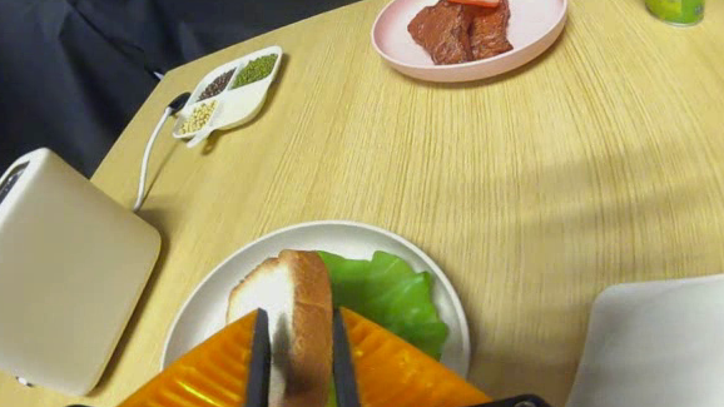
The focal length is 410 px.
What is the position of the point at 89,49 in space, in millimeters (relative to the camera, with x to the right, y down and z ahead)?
(-697, -443, 818)

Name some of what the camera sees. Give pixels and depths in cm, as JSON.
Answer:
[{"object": "desk", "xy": [610, 145], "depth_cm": 24.2}, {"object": "bread slice", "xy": [291, 333], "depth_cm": 13.6}, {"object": "white plate", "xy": [203, 317], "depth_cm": 27.6}, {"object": "leafy greens", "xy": [395, 297], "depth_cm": 22.1}, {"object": "toaster", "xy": [48, 271], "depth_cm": 25.5}]

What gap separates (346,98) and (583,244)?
28.6cm

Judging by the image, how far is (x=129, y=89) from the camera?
3.041 feet

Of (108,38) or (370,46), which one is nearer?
(370,46)

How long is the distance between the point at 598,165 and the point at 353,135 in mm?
214

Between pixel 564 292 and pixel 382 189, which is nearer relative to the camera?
pixel 564 292

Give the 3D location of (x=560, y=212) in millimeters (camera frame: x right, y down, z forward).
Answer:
(124, 10, 236)

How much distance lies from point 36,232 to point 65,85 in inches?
32.82

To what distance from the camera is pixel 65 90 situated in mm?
814

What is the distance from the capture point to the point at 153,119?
0.625 metres

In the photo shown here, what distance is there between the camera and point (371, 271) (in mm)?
241

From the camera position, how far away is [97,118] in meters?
0.892

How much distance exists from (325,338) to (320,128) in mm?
297

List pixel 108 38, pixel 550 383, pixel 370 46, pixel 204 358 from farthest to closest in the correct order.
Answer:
pixel 108 38 > pixel 370 46 > pixel 550 383 > pixel 204 358

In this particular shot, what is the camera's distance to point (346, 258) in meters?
0.271

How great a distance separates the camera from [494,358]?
0.201 meters

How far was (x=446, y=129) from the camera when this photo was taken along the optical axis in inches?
12.67
